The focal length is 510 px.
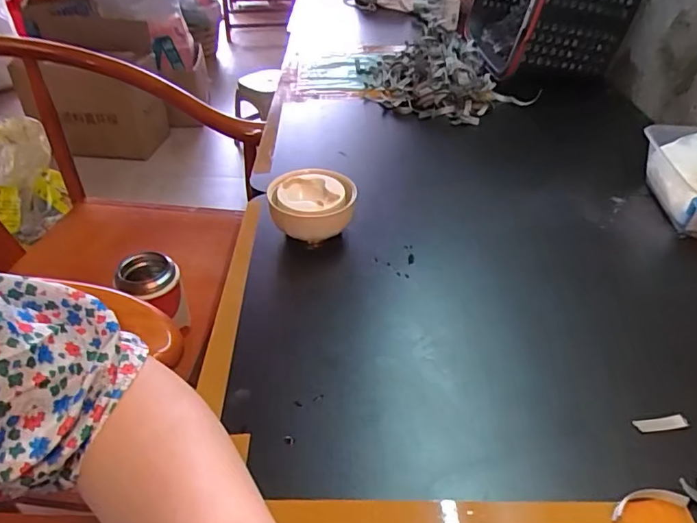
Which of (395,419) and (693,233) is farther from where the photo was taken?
(693,233)

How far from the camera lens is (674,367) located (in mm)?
416

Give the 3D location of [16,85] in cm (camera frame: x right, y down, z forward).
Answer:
(-121.9, -64.7, 187.0)

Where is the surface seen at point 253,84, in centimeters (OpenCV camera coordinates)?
(-41.8, -78.2, 225.7)

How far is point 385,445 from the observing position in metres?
0.361

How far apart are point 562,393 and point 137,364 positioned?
31.4 cm

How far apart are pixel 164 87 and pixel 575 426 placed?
0.904m

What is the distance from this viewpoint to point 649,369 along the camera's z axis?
0.415 m

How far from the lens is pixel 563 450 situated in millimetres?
358

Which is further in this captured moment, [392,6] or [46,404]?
[392,6]

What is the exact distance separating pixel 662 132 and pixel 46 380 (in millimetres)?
706

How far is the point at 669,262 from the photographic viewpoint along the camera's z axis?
1.736 feet

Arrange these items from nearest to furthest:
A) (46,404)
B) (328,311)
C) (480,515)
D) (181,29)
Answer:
(46,404) → (480,515) → (328,311) → (181,29)

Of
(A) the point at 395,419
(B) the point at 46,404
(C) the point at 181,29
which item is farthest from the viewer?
(C) the point at 181,29

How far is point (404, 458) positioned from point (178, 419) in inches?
6.07

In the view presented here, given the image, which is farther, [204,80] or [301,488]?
[204,80]

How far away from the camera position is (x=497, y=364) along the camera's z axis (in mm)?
420

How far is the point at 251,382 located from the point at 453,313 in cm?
19.0

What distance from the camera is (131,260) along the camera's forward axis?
777 millimetres

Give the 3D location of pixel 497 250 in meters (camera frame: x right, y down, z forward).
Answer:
(0.159, -0.012, 0.548)

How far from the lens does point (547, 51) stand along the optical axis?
35.46 inches

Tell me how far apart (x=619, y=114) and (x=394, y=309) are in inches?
26.41

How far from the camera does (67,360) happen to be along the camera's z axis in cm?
30.1
